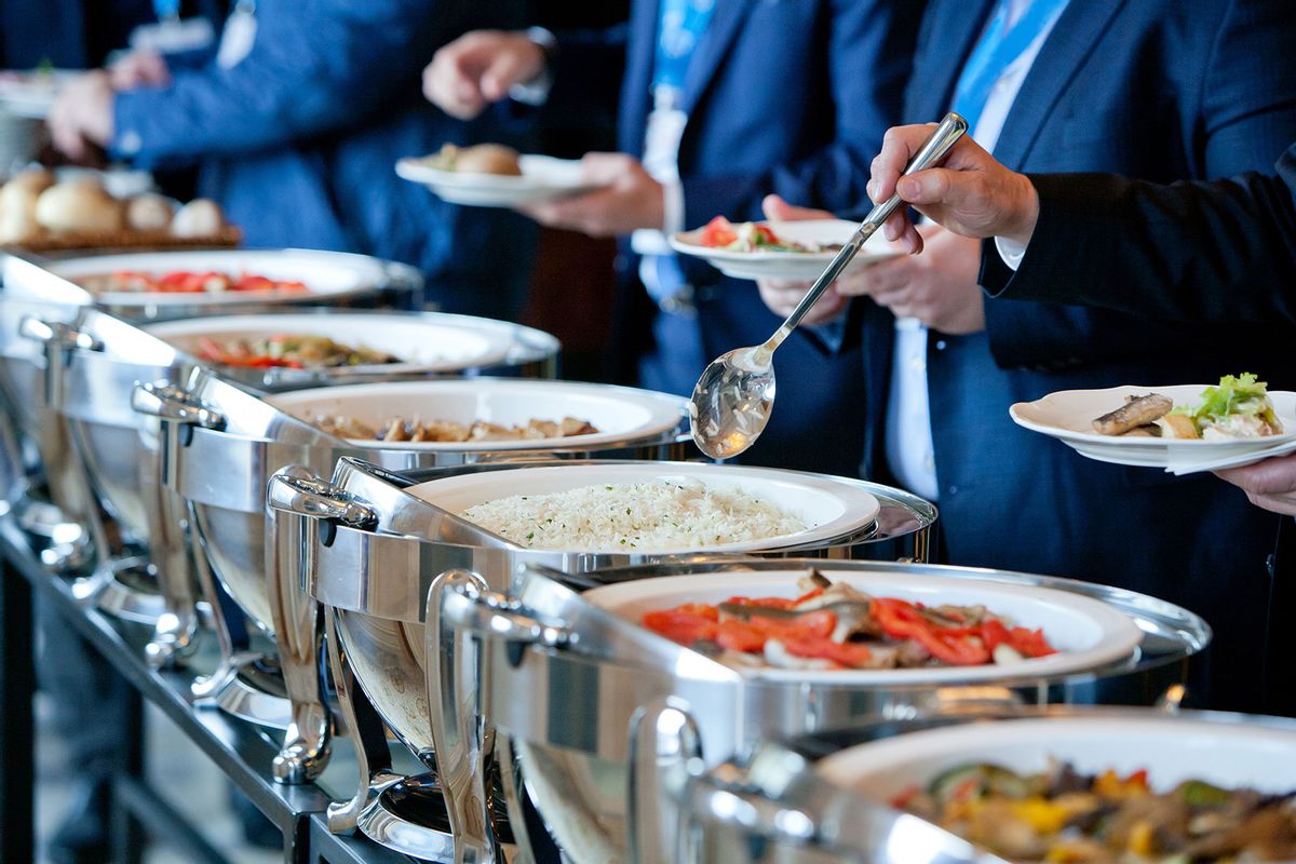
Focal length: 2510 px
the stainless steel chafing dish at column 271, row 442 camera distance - 5.7 ft
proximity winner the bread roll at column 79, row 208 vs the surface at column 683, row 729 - the surface at column 683, row 729
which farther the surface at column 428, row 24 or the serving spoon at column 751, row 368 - the surface at column 428, row 24
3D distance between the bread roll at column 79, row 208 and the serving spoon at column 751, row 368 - 4.8 ft
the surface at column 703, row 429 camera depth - 5.9 ft
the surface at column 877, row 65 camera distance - 8.7 ft
